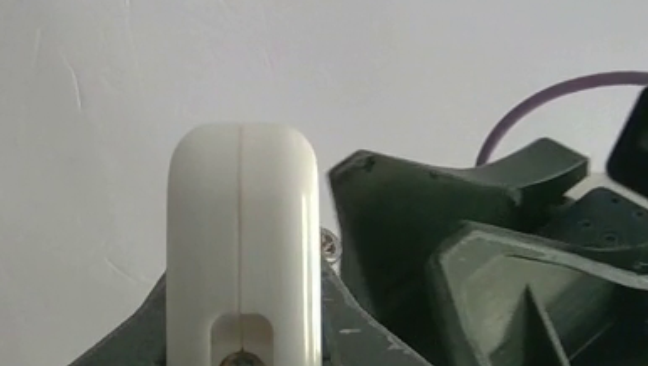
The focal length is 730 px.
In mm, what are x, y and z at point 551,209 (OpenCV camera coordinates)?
(77, 9, 257)

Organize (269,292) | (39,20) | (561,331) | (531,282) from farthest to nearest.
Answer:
1. (39,20)
2. (561,331)
3. (531,282)
4. (269,292)

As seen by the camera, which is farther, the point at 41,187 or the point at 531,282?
the point at 41,187

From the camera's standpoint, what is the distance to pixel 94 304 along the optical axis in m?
0.78

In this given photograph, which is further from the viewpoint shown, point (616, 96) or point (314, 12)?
point (616, 96)

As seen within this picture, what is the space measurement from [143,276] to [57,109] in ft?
0.67

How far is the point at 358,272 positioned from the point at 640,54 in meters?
0.78

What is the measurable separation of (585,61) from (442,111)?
0.18 m

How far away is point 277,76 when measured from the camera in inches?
31.68

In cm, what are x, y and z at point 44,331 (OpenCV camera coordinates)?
(-30.5, 16.2, 76.5)

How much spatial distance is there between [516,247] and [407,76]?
668mm

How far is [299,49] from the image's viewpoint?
31.82 inches

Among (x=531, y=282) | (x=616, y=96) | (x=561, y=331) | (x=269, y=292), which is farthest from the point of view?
(x=616, y=96)

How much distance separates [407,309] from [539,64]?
2.354 ft

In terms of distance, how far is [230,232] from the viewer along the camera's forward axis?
2.95 inches

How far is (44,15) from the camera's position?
756 millimetres

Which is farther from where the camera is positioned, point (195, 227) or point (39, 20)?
point (39, 20)

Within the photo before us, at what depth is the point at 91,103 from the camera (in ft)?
2.52

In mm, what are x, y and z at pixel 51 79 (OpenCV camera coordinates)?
(-295, -111, 759)

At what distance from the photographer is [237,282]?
0.243 ft

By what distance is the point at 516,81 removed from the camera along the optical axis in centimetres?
85.3

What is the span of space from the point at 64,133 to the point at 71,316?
20.0 cm

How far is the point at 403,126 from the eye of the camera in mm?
832
